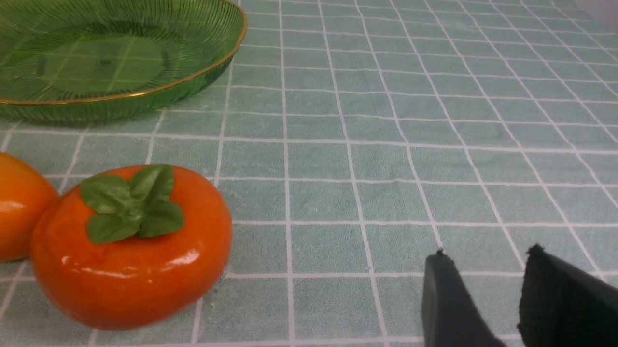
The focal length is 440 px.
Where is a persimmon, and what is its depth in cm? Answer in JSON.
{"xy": [132, 242], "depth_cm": 19.0}
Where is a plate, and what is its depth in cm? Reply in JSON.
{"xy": [106, 59], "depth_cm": 39.6}
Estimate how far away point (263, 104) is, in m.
0.369
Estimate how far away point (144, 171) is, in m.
0.217
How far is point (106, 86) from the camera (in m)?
0.365
